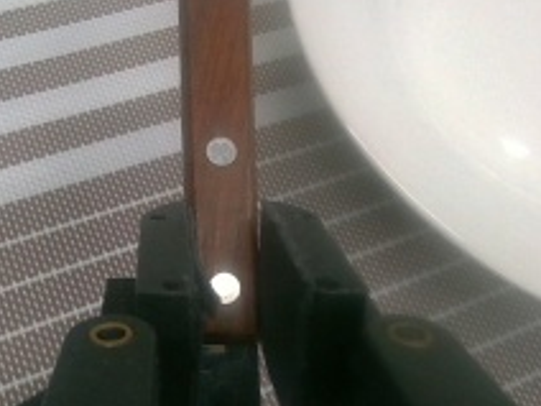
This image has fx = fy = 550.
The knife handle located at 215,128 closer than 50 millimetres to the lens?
no
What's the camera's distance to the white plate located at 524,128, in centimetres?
It's about 20.5 centimetres away.
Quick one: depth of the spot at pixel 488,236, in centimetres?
15.1 centimetres or so.
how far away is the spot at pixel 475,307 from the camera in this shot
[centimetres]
Estimated at 17.8 centimetres.
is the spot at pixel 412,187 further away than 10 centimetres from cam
yes
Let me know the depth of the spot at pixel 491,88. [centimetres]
21.0 centimetres.
